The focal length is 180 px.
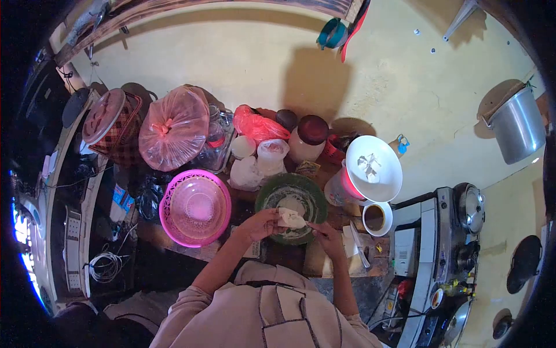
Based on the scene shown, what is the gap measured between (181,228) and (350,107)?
746 mm

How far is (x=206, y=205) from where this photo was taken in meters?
0.600

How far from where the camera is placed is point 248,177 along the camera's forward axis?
0.563m

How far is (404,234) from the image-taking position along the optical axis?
1.326 metres

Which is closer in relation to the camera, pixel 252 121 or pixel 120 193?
pixel 252 121

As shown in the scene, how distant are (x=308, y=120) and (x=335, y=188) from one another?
25.5 cm

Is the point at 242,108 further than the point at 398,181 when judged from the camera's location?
Yes

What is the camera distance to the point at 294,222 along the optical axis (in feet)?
1.413

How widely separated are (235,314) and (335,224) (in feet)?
1.662

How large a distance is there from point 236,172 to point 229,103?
1.019ft

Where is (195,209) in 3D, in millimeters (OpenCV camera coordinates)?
(-333, 126, 590)

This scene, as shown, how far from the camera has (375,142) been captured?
48.1 centimetres

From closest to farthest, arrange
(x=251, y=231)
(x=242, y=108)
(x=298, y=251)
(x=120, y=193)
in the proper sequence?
1. (x=251, y=231)
2. (x=298, y=251)
3. (x=242, y=108)
4. (x=120, y=193)

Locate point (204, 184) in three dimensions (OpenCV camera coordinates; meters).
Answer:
(-0.293, 0.034, 0.600)

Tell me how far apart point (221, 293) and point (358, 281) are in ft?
4.900

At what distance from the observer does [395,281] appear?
4.156 ft

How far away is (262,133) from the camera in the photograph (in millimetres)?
575

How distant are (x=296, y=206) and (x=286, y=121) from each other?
32.6 centimetres

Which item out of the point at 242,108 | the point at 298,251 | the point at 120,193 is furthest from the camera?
the point at 120,193

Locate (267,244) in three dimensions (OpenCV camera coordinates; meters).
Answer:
(-0.059, 0.229, 0.559)

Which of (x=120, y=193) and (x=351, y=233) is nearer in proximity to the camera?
(x=351, y=233)

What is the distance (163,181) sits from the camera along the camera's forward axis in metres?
0.509

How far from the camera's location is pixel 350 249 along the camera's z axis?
2.007ft
